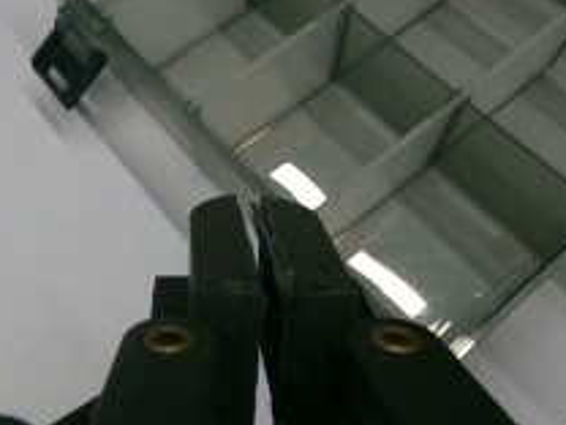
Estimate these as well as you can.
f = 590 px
The z-distance from the camera to the surface at column 523, row 66 is 0.206m.
The camera sees the surface at column 12, row 159 at a depth of 0.211m.
Comparing the surface at column 178, row 232 with the surface at column 453, row 6, the nearer to the camera is the surface at column 178, row 232.
The surface at column 129, row 235 sits 0.201m from the camera.
Taking depth into account, the surface at column 178, row 232 and the surface at column 34, row 156 are 0.065m apart.
